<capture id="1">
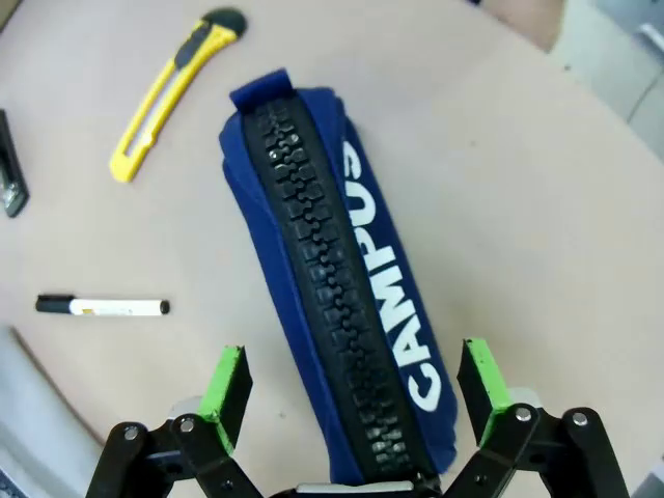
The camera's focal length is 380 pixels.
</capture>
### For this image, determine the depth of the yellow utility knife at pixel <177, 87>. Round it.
9 in

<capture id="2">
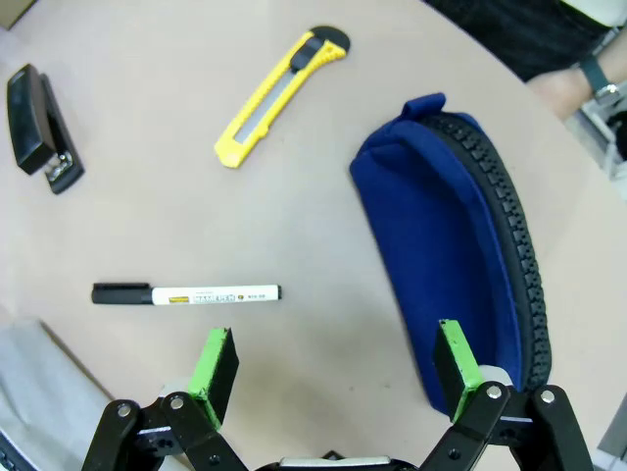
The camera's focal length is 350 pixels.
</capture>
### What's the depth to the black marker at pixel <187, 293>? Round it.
9 in

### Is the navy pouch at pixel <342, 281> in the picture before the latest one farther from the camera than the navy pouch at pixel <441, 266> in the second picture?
nope

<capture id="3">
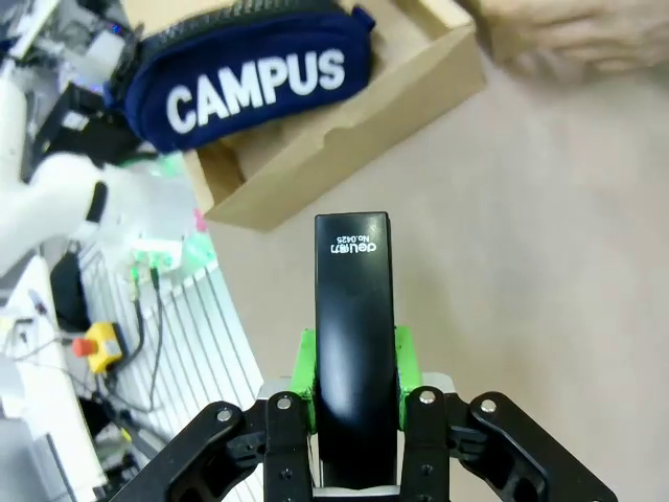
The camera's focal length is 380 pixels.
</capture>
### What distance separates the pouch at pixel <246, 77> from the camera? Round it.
11 in

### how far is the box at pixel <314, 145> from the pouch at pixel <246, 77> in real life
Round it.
4 in

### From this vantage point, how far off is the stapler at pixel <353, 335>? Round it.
5 in

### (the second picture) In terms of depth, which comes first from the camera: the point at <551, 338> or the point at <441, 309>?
the point at <441, 309>

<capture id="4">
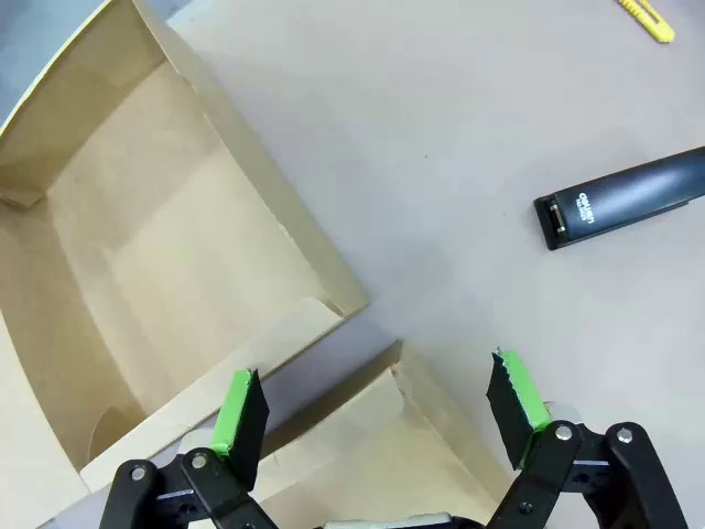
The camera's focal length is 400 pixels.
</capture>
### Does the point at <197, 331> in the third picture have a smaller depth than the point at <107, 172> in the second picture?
nope

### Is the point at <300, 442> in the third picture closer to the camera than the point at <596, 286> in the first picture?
yep

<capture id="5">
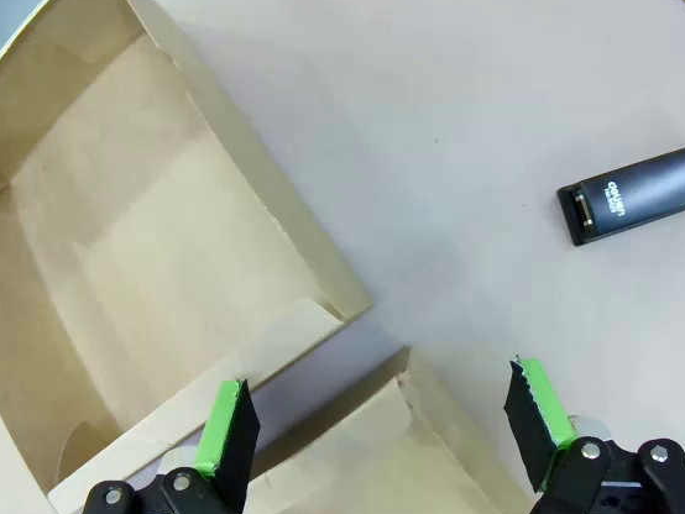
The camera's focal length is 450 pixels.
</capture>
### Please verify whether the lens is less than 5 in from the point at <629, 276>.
nope

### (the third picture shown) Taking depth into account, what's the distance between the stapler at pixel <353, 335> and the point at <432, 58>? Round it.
8 in

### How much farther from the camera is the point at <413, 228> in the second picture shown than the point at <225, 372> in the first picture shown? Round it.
4 in

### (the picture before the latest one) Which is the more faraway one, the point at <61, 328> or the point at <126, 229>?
the point at <126, 229>

